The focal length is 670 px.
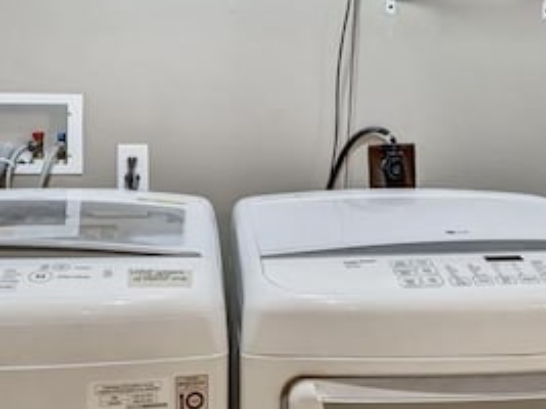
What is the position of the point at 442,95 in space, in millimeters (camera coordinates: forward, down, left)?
(1646, -274, -419)

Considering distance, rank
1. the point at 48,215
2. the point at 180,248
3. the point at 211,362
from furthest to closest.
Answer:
the point at 48,215, the point at 180,248, the point at 211,362

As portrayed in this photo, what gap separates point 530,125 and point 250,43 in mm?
732

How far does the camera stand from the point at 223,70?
5.19ft

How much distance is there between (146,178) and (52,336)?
893mm

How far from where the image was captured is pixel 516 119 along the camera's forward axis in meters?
1.68

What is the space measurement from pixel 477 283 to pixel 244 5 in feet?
3.30

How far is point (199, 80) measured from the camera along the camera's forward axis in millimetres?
1579

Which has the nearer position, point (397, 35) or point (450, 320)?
point (450, 320)

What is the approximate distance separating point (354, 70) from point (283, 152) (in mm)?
266

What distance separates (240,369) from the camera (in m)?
0.78

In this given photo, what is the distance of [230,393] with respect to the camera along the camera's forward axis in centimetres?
82

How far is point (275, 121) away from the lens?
1611mm

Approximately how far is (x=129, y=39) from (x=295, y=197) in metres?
0.61

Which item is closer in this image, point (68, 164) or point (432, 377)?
point (432, 377)

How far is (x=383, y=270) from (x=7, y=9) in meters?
1.17

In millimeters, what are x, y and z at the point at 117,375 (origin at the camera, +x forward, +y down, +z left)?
(732, 179, 165)

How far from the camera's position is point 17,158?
1.53 m

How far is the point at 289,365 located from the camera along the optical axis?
0.75 m

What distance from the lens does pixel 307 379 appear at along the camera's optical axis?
0.76 meters

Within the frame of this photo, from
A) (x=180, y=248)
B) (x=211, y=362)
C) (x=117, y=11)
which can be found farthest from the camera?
(x=117, y=11)

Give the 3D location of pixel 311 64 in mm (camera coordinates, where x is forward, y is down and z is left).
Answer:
(1604, -343, -94)
